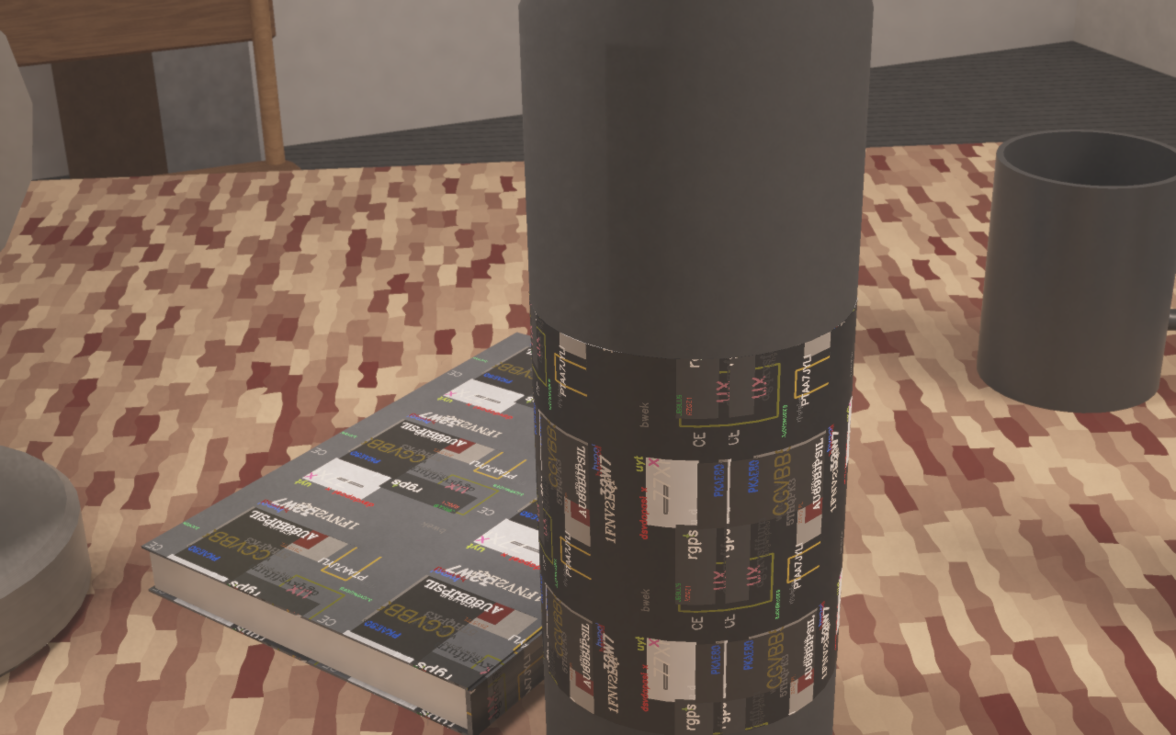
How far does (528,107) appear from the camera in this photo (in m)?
0.399

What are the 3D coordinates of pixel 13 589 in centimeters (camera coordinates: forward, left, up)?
(53.4, 19.0, -7.4)

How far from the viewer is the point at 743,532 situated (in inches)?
16.48

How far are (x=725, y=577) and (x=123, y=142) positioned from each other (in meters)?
3.284

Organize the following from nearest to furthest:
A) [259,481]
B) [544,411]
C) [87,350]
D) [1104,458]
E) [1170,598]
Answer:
[544,411] < [1170,598] < [259,481] < [1104,458] < [87,350]

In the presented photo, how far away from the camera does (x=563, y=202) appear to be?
0.394 m

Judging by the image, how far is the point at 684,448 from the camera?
1.333ft

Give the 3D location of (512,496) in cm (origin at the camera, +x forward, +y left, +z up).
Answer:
(60.7, 2.9, -4.9)

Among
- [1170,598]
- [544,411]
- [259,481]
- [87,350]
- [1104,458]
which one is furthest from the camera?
[87,350]

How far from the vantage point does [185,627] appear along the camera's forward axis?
568mm

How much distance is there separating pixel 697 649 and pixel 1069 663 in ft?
0.558

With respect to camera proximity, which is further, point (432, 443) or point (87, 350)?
point (87, 350)

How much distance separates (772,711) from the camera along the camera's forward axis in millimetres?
448

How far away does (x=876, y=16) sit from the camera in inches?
173.93

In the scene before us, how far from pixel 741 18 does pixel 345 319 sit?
0.475 meters

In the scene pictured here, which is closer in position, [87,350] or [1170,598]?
[1170,598]

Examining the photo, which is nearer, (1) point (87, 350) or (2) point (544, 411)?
(2) point (544, 411)

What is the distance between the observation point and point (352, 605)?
543mm

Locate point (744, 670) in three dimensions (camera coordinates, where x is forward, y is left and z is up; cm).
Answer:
(43.8, -4.2, -8.2)

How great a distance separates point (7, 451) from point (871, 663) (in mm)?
331

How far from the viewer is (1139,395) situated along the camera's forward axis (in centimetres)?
70.4

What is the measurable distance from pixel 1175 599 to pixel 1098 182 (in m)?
0.234

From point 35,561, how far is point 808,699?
0.873ft
